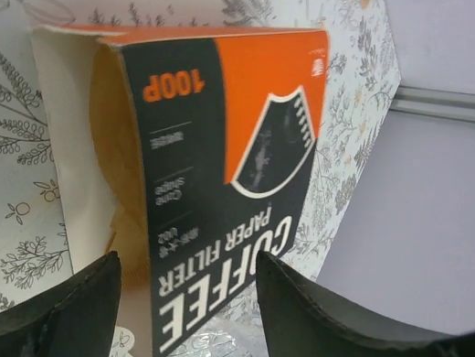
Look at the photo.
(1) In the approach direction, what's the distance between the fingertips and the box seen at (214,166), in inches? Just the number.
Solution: 0.8
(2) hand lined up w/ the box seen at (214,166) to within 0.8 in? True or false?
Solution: false
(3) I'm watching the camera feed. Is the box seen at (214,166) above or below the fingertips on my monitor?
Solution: above
